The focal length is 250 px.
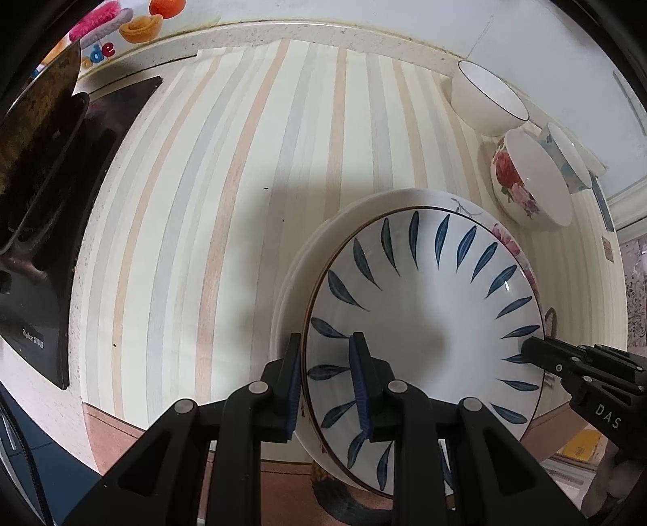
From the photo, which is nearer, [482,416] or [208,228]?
[482,416]

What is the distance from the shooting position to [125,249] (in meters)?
0.159

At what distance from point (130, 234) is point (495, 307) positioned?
0.299 meters

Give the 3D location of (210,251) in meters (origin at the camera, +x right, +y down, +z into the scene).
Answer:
(-0.083, -0.017, 0.167)

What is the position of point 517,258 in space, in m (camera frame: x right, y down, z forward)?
(0.144, -0.012, 0.144)

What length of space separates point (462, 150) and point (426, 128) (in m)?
0.048

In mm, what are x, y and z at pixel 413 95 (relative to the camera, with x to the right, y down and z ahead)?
(109, -222, 233)

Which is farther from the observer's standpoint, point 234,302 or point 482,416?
point 234,302

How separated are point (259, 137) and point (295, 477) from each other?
282mm

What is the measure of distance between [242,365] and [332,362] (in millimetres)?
68

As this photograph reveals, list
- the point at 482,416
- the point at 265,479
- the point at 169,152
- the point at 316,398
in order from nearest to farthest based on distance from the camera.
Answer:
the point at 482,416, the point at 316,398, the point at 265,479, the point at 169,152

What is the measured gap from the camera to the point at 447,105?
239 mm

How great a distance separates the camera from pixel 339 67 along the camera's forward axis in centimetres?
23.1

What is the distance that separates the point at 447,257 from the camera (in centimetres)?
15.4

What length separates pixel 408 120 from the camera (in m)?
0.219

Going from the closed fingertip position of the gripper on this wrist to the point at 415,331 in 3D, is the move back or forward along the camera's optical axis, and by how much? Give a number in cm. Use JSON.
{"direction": "forward", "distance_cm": 2.1}

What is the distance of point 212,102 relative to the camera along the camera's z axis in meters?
0.201

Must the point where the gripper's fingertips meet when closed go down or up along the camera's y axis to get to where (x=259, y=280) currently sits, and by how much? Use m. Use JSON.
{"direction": "up", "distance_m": 0.031}

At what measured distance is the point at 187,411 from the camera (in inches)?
2.41

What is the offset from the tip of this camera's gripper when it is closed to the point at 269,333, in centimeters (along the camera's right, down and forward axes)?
(-3.7, 0.5, 2.9)

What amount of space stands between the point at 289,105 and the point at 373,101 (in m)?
0.092

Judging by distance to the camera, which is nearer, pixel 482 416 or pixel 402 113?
pixel 482 416

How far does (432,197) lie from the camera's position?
14.4 centimetres

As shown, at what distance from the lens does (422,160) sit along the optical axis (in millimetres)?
207

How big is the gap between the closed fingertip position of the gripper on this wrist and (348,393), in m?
0.034

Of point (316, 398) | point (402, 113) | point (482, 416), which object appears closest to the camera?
point (482, 416)

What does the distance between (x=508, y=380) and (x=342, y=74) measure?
352mm
